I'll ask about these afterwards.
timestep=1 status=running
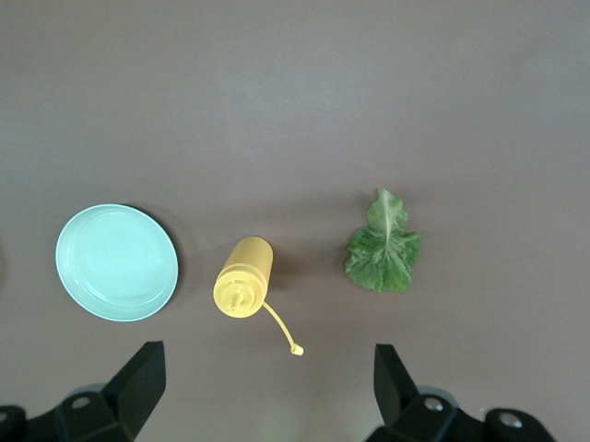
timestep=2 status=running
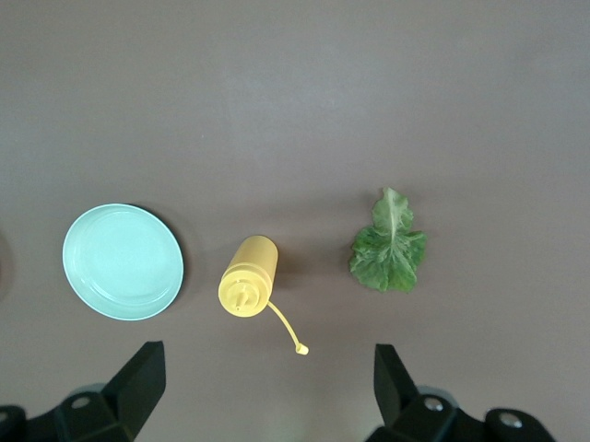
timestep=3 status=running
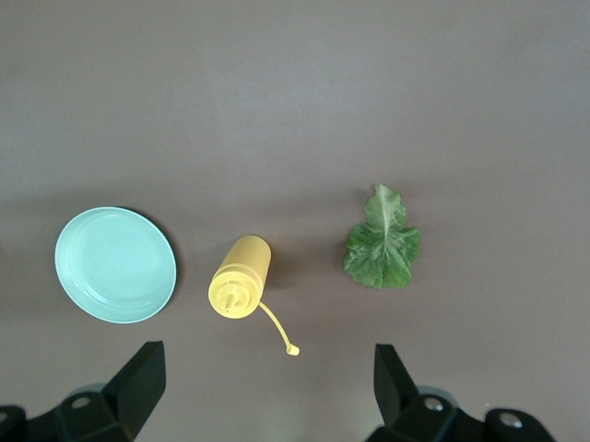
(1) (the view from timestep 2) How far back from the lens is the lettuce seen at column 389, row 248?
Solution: 22.0 in
